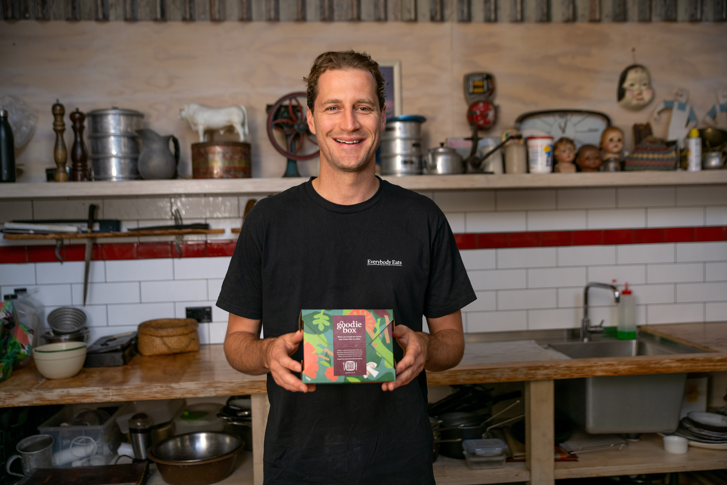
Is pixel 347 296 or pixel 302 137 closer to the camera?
pixel 347 296

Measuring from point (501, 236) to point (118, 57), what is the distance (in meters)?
2.04

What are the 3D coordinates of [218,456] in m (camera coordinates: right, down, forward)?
(-0.55, 0.80, 2.12)

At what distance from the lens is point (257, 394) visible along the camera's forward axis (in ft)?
6.96

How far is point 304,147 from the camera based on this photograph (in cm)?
275

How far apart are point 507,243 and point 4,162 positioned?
2.31 meters

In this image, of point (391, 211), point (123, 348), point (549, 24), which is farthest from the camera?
point (549, 24)

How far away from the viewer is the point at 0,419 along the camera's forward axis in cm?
216

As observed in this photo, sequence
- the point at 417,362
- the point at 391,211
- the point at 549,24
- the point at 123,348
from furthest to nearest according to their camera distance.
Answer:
the point at 549,24
the point at 123,348
the point at 391,211
the point at 417,362

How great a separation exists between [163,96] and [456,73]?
1.43 meters

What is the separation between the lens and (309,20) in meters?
2.72

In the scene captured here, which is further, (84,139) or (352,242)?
(84,139)

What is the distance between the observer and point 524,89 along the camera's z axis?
2.85 metres

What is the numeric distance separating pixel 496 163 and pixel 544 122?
43 cm

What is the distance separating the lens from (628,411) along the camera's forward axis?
2.35 meters

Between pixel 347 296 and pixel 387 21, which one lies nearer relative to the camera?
pixel 347 296

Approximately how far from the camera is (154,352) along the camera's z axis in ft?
8.18

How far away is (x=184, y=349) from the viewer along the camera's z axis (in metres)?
2.54

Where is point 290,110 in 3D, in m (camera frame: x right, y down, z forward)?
(-0.33, -0.60, 2.58)

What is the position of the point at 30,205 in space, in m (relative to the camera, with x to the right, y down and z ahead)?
(-1.55, -0.17, 2.63)

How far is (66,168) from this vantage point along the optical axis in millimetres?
2564

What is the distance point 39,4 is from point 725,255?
3590 mm

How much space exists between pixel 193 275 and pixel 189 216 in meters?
0.28
